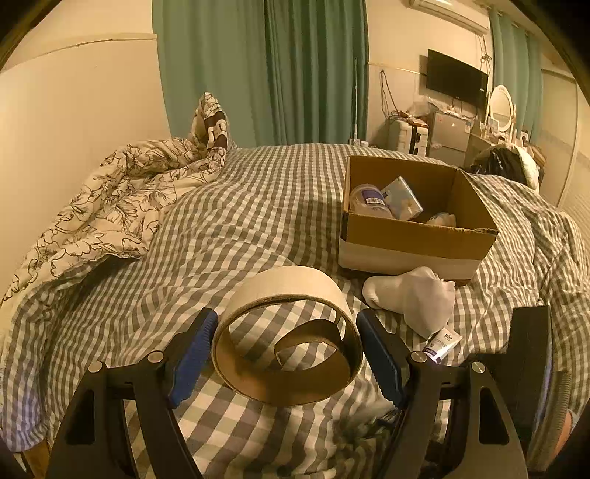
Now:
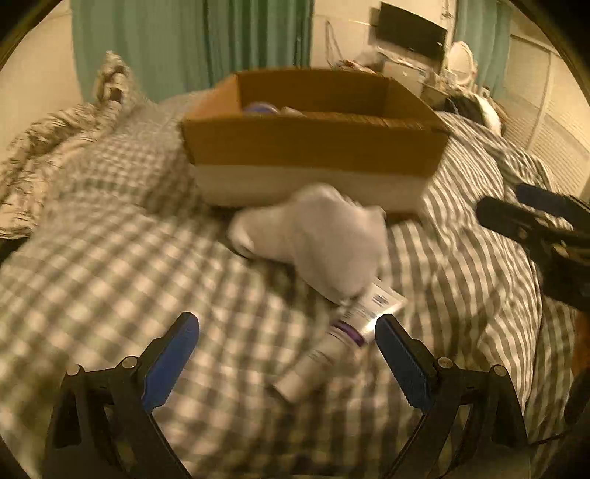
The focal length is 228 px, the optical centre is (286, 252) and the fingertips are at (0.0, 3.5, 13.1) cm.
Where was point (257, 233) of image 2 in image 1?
[383, 293]
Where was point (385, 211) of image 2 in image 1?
[455, 283]
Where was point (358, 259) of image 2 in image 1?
[441, 314]
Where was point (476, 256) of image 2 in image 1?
[505, 309]
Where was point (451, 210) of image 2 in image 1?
[492, 276]
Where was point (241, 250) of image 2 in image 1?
[370, 302]
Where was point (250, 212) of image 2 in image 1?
[380, 279]
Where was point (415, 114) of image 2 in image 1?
[476, 210]
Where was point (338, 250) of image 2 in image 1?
[432, 309]
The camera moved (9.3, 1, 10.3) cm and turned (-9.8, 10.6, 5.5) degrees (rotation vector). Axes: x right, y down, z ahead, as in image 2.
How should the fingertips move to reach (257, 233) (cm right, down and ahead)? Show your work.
In image 1: (383, 293)
Lens distortion: too large to triangulate
Depth ≈ 17.7 cm
Right of the camera = (x - centre x) * depth / focal length = (257 - 286) * 17.7 / 228 = -2.3 cm
Down from the camera = (y - centre y) * depth / focal length = (233 - 252) * 17.7 / 228 = -1.5 cm
From the fingertips = (right, down, depth) - fingertips = (-2.3, -1.5, 17.7) - (0.0, 3.5, 13.1) = (-2.3, -5.0, 4.6) cm
Would closing now pinch that exact spot? no
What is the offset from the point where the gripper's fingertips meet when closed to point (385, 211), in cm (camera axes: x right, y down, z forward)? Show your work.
In image 1: (455, 283)
Lens distortion: too large to triangulate
Depth ≈ 19.8 cm
Right of the camera ≈ 9.4 cm
Down from the camera ≈ -3.9 cm
From the fingertips = (right, down, depth) - fingertips = (9.4, -3.9, 19.8) - (0.0, 3.5, 13.1) = (9.4, -7.4, 6.7) cm
Would closing now pinch that exact spot? no
